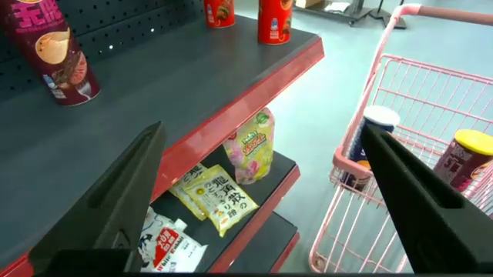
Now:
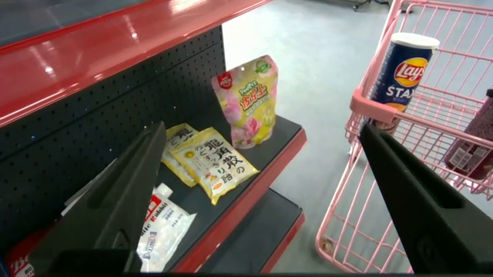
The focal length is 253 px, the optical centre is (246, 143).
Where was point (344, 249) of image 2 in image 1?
[334, 266]
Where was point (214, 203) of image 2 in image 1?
[222, 235]
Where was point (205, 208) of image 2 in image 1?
[214, 239]
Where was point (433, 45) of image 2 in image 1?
[394, 123]
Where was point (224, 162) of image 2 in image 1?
[229, 199]
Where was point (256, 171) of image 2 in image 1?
[257, 206]
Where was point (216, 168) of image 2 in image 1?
[223, 205]
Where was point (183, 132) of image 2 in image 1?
[194, 169]
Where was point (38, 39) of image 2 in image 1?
hidden
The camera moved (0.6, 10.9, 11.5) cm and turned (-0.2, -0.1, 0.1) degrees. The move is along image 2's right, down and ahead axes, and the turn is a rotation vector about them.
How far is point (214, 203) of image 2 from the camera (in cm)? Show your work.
In image 1: (222, 235)
Lens distortion: small
Corrected for the turn = (222, 235) rotated by (0.2, 0.1, -0.1) degrees = (223, 234)
Shift in y = 234 − 203 = 31 px
Pixels from centre = 234 − 143 = 91 px
Depth = (focal length × move down − pixels from centre × move ahead) / shift = (253 × 10.9 − 91 × 11.5) / 31 = (2757.7 − 1046.5) / 31 = 1711.2 / 31 = 55.2 cm
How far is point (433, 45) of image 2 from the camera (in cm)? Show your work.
In image 1: (394, 123)
Lens distortion: small
Corrected for the turn = (394, 123) rotated by (0.2, 0.1, -0.1) degrees = (395, 122)
Shift in y = 122 − 45 = 77 px
Pixels from centre = 122 − 143 = -21 px
Depth = (focal length × move down − pixels from centre × move ahead) / shift = (253 × 10.9 − (-21) × 11.5) / 77 = (2757.7 − (-241.5)) / 77 = 2999.2 / 77 = 39.0 cm
